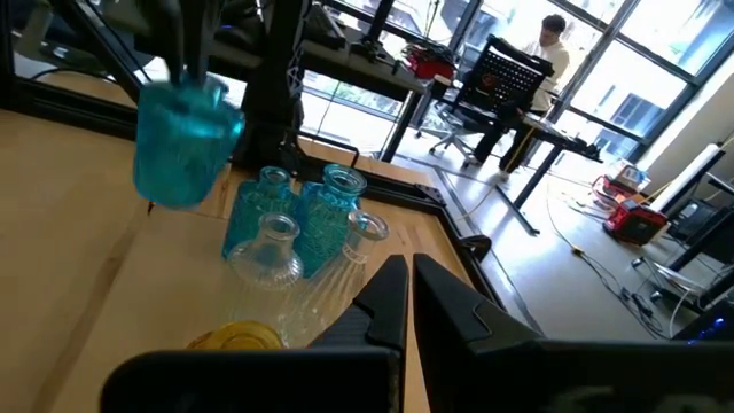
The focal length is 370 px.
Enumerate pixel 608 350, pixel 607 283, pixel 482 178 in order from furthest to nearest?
pixel 482 178 → pixel 607 283 → pixel 608 350

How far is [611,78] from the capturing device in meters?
4.287

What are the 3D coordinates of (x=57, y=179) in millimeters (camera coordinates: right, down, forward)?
(-389, -34, 451)

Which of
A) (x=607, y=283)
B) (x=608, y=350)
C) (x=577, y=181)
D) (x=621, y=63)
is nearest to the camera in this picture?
(x=608, y=350)

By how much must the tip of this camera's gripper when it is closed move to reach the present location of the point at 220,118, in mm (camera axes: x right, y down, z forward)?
(-118, -81, 151)

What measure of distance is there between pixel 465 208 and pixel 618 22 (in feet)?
9.116

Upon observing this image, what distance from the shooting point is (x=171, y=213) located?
416 millimetres

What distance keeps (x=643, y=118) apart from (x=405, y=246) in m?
5.332

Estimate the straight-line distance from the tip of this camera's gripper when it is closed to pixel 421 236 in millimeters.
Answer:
587

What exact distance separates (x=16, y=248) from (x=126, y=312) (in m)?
0.160

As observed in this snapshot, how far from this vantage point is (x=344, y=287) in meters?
0.308

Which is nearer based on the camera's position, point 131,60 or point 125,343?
point 125,343

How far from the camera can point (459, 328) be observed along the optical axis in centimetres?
6.3

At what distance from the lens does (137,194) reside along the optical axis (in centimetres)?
48.4

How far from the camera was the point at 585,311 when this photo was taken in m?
2.526

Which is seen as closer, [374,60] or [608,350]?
[608,350]

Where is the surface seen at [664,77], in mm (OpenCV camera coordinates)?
(3429, -1531, 4348)

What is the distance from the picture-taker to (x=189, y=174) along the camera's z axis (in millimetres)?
271

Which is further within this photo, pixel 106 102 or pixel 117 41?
pixel 106 102

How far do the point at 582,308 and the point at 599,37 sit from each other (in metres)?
3.046

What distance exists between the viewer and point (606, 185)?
477.9cm

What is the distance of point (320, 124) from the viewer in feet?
9.777

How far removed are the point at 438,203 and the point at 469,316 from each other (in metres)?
0.738

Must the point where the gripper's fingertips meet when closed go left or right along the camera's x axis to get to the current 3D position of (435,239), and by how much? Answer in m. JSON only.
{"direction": "right", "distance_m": 0.104}

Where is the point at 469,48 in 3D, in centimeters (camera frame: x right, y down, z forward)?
(97.1, -161.1, 377.2)

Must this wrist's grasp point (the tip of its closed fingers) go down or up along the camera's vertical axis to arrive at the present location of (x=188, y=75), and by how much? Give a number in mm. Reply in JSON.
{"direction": "up", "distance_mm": 110}

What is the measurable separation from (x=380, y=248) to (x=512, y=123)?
2.223m
